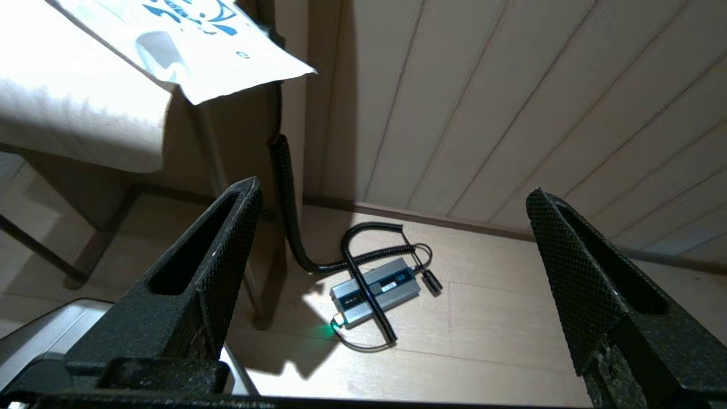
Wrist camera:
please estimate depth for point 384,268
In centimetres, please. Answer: Close to 97.5 centimetres.
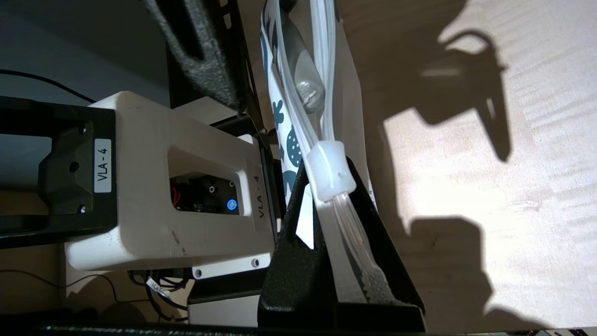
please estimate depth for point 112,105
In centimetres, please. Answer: Close to 23.5 centimetres.
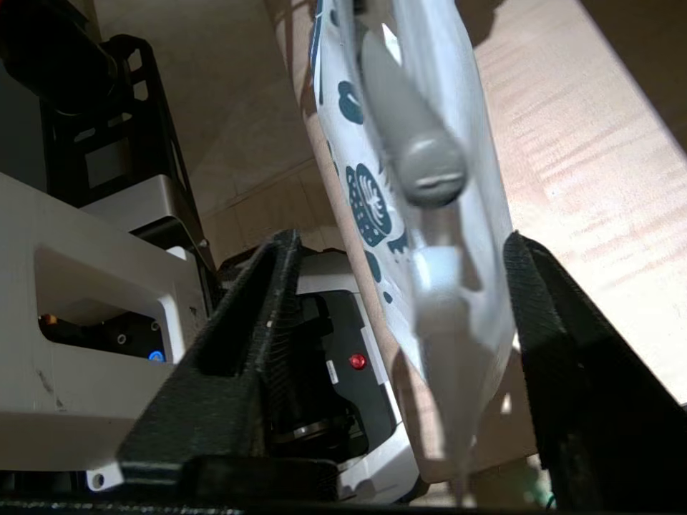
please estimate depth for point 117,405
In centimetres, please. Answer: Close to 29.7 centimetres.
